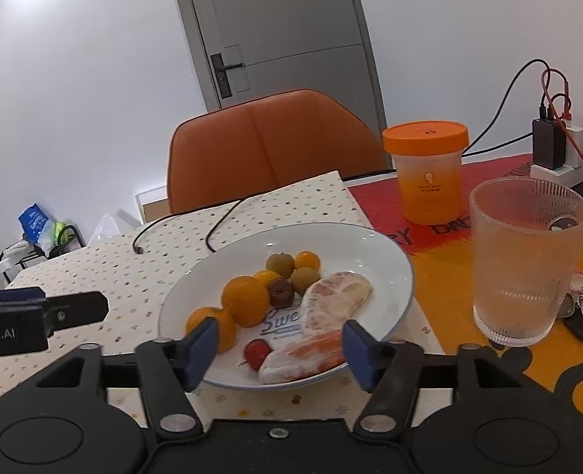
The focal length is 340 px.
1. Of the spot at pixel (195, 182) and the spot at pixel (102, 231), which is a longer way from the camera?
spot at pixel (102, 231)
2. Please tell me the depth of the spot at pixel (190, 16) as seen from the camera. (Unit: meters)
1.39
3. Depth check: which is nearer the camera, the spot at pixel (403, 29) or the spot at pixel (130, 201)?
spot at pixel (403, 29)
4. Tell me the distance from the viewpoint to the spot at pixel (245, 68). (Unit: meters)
1.55
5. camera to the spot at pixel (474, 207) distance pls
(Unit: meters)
0.19
